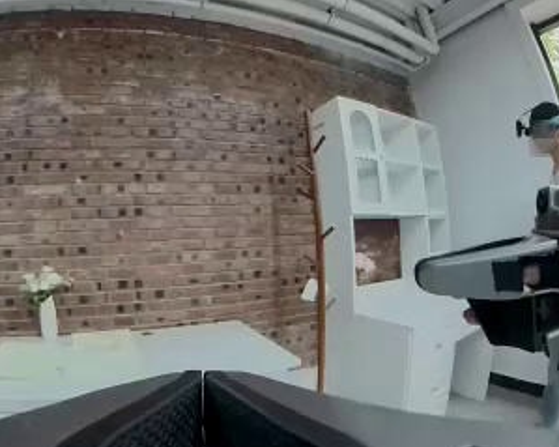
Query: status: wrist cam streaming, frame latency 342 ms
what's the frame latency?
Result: 342 ms
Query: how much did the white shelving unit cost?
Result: can't tell from the photo
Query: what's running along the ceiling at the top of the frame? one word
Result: pipes
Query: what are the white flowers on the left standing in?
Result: a white vase
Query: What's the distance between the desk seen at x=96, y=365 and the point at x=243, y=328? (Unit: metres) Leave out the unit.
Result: 0.70
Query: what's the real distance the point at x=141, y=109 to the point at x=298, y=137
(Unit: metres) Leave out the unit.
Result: 0.95
